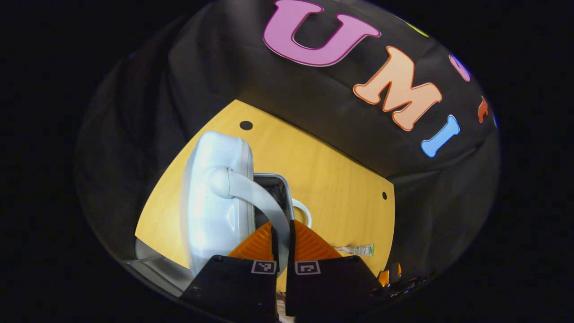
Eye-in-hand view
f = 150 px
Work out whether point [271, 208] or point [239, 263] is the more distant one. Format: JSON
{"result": "point [271, 208]"}
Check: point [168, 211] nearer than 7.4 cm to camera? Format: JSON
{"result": false}
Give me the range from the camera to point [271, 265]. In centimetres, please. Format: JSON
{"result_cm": 6.2}
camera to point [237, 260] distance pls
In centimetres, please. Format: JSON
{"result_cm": 6.4}
